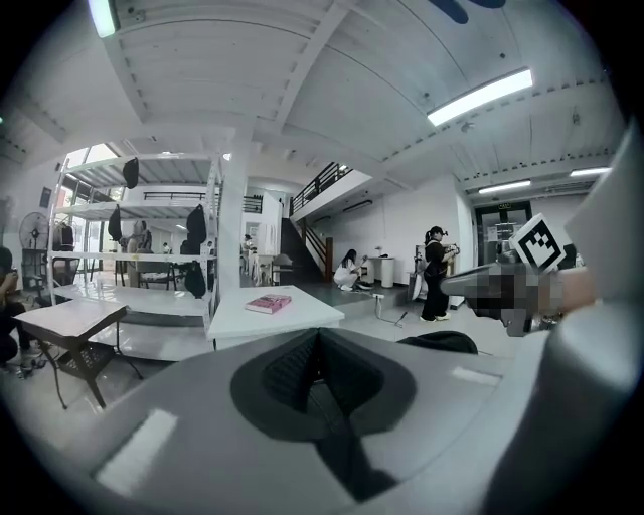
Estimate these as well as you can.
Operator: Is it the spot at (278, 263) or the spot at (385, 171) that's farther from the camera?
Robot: the spot at (278, 263)
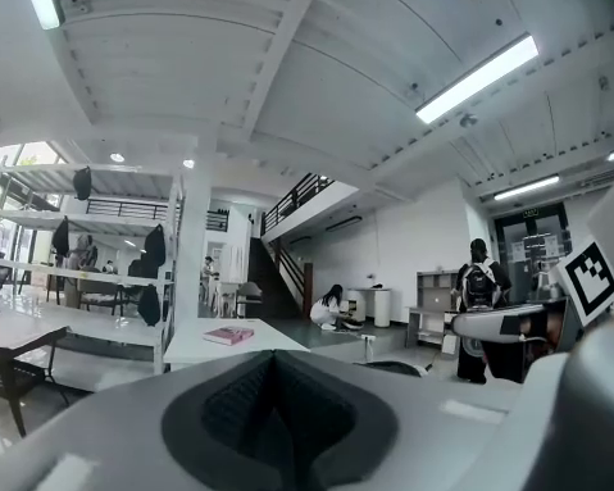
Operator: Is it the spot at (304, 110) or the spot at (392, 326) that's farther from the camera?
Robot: the spot at (392, 326)
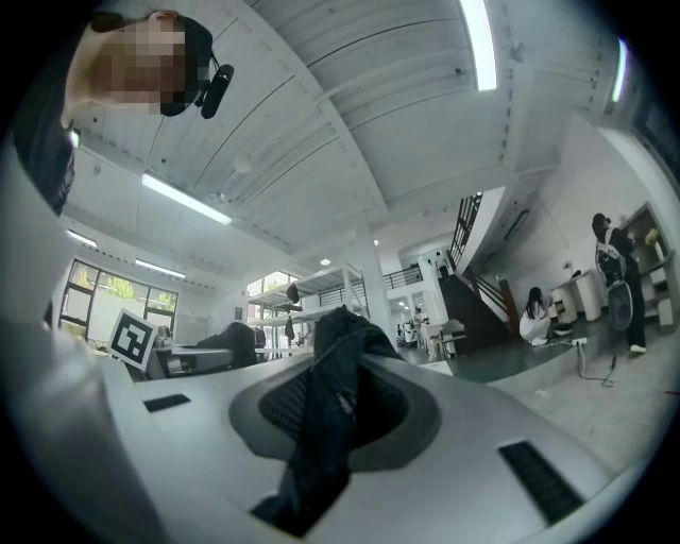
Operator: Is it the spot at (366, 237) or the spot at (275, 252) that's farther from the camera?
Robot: the spot at (275, 252)
